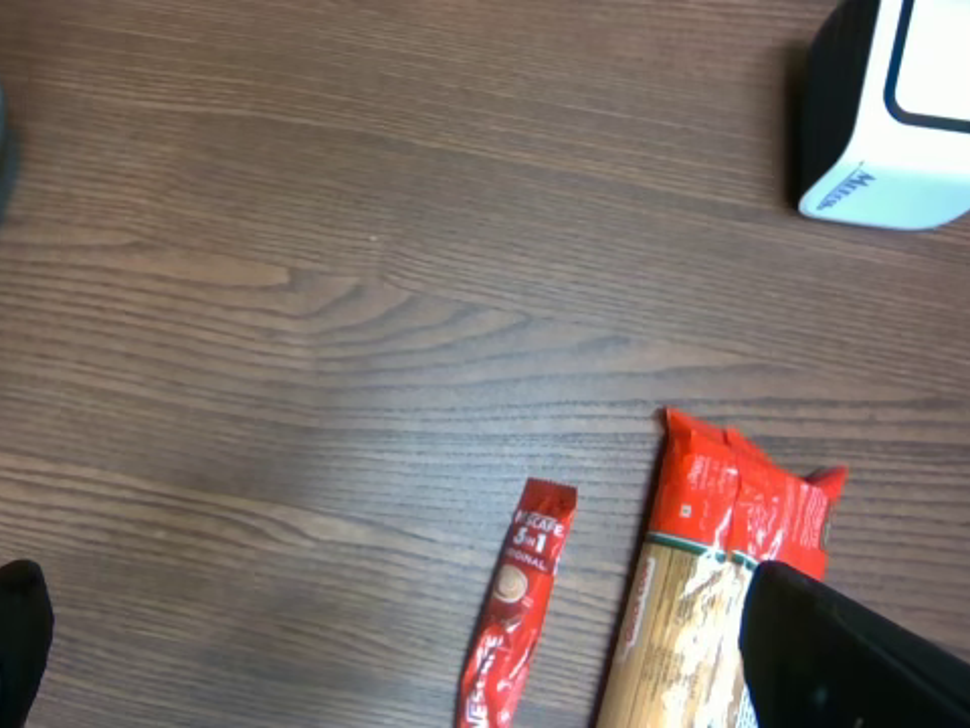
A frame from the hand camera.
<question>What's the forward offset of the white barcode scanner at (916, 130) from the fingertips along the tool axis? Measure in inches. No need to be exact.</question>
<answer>11 in.</answer>
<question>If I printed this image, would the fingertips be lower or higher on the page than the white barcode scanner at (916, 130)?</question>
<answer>Lower.</answer>
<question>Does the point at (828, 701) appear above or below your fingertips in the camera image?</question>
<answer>Below.</answer>
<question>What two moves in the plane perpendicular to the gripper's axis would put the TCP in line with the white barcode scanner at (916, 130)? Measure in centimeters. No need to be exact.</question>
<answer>Right by 26 cm; up by 4 cm.</answer>
